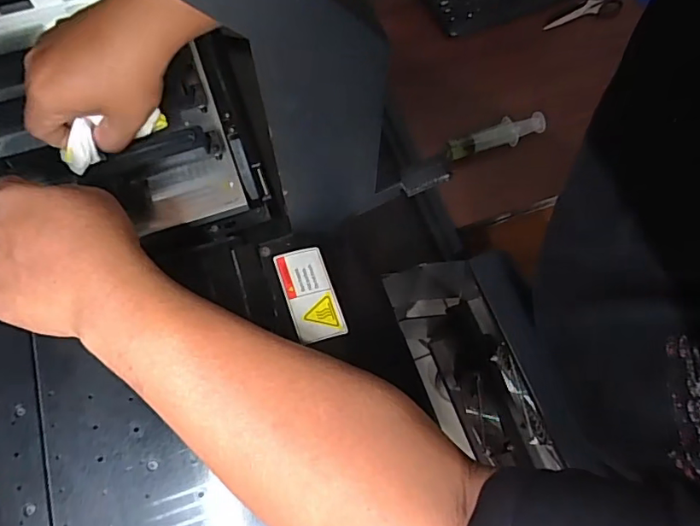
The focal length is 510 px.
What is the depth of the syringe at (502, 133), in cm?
77.9
